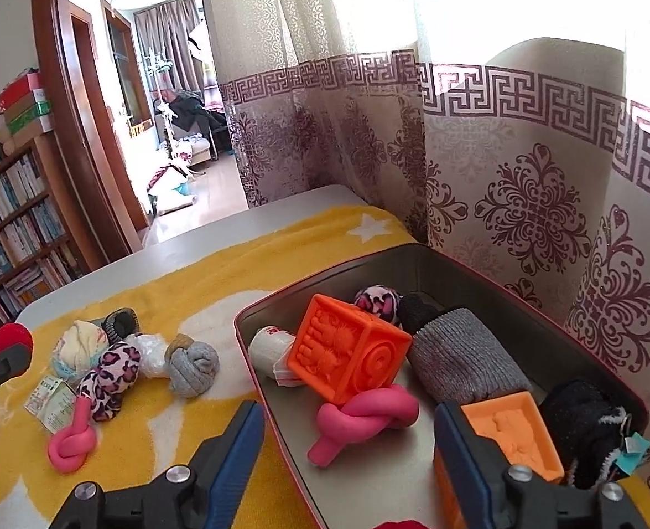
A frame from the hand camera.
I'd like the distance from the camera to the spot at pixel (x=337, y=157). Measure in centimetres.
About 58.8 cm from the camera.
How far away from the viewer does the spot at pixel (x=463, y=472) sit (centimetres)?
About 7.2 cm from the camera.
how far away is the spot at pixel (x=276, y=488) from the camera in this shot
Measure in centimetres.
18.0 cm from the camera.
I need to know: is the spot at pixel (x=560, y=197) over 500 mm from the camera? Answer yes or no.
no
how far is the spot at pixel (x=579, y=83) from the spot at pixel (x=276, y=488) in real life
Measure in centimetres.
Looks like 37.9 cm.
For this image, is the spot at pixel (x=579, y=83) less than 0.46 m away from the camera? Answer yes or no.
yes
